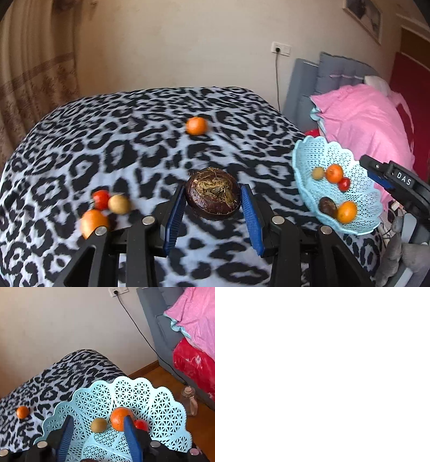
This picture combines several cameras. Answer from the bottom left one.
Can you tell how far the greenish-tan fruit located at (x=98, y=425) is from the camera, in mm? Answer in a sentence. It's 205 mm away.
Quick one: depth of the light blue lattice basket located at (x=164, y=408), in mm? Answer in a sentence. I'd say 173 mm.
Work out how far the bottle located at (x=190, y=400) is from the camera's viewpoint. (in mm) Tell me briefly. Estimated at 795 mm.
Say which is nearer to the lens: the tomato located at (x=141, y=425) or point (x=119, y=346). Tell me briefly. Closer: the tomato located at (x=141, y=425)
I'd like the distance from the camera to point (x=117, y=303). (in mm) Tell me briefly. Roughly 1091 mm from the viewpoint.
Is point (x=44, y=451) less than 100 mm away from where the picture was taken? yes
